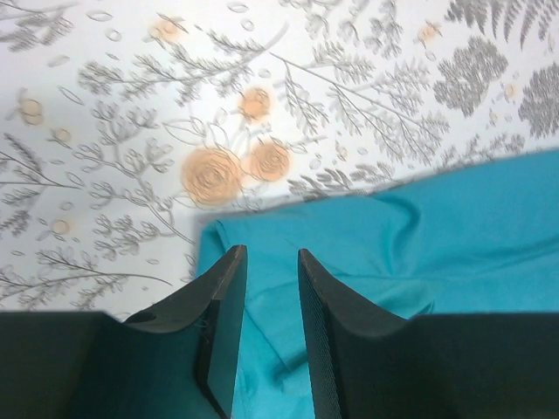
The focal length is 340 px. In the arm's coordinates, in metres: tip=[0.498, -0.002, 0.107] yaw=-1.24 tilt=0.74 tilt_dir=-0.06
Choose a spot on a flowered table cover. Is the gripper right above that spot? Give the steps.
Flowered table cover: at (158, 117)
Spot straight below the gripper: (231, 217)
Gap right in the image ≈ -0.041 m
Gap up in the image ≈ 0.062 m
Image right, in the arm's axes = (cos(yaw), sin(yaw)) = (cos(-1.24), sin(-1.24)) = (0.325, -0.946)
Image up, in the arm's axes = (-sin(yaw), cos(yaw)) = (0.946, 0.325)
Move = gap right × image right + gap up × image up = -0.041 × (0.325, -0.946) + 0.062 × (0.946, 0.325) = (0.045, 0.059) m
Target = tip + move = (0.498, -0.002) + (0.045, 0.059) = (0.543, 0.057) m
Distance to move = √(0.045² + 0.059²) = 0.074 m
Lined up (within 0.02 m)? 0.074 ≥ 0.02, so no
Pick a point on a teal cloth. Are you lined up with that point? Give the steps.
Teal cloth: at (463, 240)
Spot straight below the gripper: (231, 217)
Gap right in the image ≈ 0.207 m
Gap up in the image ≈ -0.035 m
Image right, in the arm's axes = (cos(yaw), sin(yaw)) = (cos(-1.24), sin(-1.24)) = (0.325, -0.946)
Image up, in the arm's axes = (-sin(yaw), cos(yaw)) = (0.946, 0.325)
Move = gap right × image right + gap up × image up = 0.207 × (0.325, -0.946) + (-0.035) × (0.946, 0.325) = (0.034, -0.207) m
Target = tip + move = (0.498, -0.002) + (0.034, -0.207) = (0.532, -0.209) m
Distance to move = √(0.034² + (-0.207)²) = 0.210 m
Lined up (within 0.02 m)? 0.210 ≥ 0.02, so no
